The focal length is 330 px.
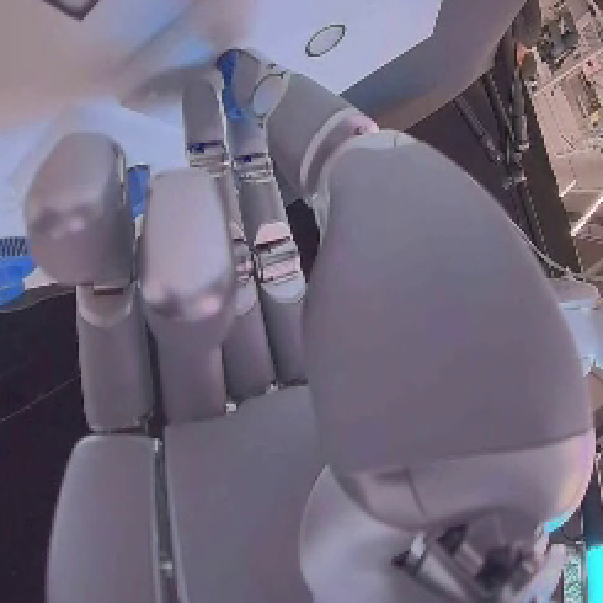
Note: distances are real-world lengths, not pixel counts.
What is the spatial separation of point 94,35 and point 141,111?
46 millimetres

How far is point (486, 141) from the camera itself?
0.581 m

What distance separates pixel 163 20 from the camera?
0.275 feet

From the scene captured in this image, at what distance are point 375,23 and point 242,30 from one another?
0.292 ft

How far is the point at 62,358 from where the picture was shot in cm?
77.9

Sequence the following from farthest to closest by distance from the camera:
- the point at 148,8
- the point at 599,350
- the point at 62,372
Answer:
the point at 62,372
the point at 599,350
the point at 148,8

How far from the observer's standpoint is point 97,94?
0.099 meters

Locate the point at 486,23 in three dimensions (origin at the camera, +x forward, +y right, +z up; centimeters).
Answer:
(24.6, 18.7, 21.4)

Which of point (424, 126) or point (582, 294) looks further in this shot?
point (424, 126)

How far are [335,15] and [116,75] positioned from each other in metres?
0.098

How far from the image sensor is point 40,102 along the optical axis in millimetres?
85

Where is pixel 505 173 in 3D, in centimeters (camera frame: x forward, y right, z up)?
(58.4, 42.6, 19.4)

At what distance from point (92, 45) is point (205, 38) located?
4.1cm

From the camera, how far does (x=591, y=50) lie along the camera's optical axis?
209.9 centimetres

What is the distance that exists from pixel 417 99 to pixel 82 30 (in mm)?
427

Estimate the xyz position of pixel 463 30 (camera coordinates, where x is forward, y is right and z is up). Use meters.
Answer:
(0.236, 0.151, 0.193)

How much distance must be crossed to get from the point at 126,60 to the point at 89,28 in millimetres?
20

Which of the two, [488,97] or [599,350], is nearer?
[599,350]

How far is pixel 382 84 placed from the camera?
10.46 inches

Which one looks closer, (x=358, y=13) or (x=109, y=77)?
(x=109, y=77)

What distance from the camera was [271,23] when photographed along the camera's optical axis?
0.110m

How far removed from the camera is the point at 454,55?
0.970 feet

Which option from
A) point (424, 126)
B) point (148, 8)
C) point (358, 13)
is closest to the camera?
point (148, 8)
